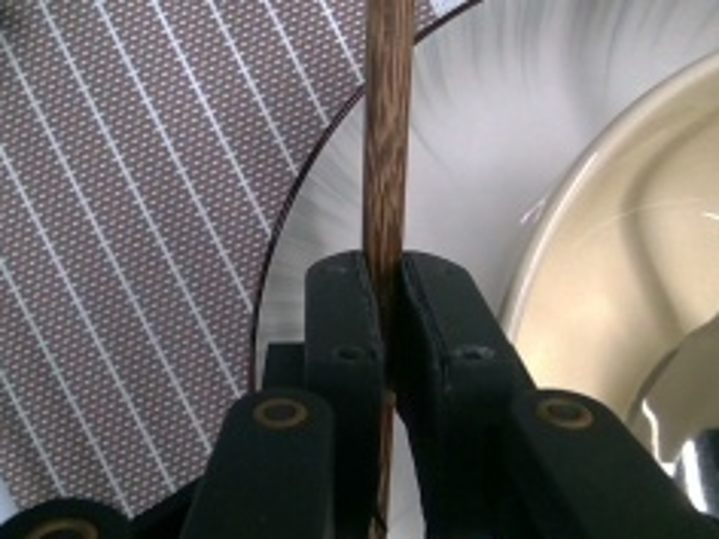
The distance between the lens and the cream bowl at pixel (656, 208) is 0.154 m.
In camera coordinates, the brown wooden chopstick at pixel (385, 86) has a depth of 0.090 m.
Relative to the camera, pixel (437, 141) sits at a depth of 0.159 m.
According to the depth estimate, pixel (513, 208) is 0.165 m from the camera.
